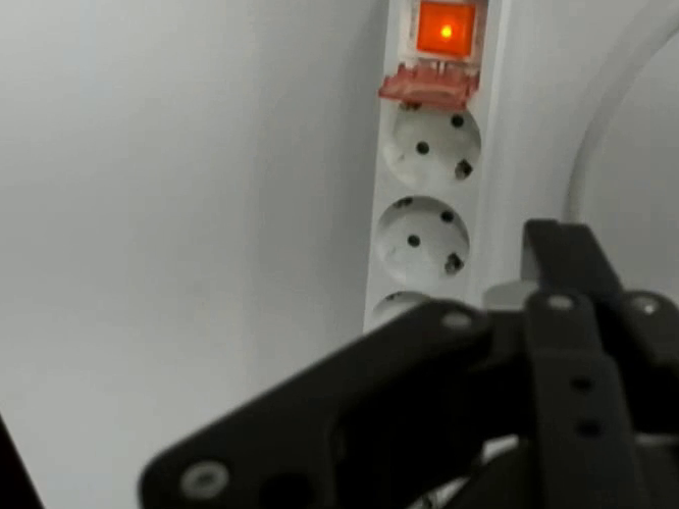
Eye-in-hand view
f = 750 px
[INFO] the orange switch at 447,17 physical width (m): 0.021
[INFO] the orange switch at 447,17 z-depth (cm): 28.4
